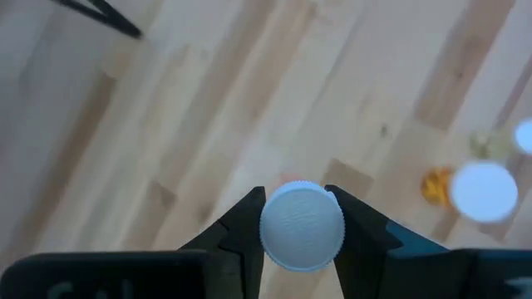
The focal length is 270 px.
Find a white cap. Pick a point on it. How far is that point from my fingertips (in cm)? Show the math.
Where the fingertips would meet: at (293, 199), depth ≈ 11.0 cm
White cap: at (301, 226), depth ≈ 7.9 cm
Forward = object depth − fingertip depth = 7.9 − 11.0 = -3.1 cm
Right of the fingertips ≈ -0.1 cm
Down from the fingertips ≈ 0.3 cm
Straight-line distance = √(forward² + right² + down²) = √((-3.1)² + (-0.1)² + 0.3²) = 3.1 cm
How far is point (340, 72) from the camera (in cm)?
28.9
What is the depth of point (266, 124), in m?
0.299
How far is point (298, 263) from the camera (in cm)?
7.9
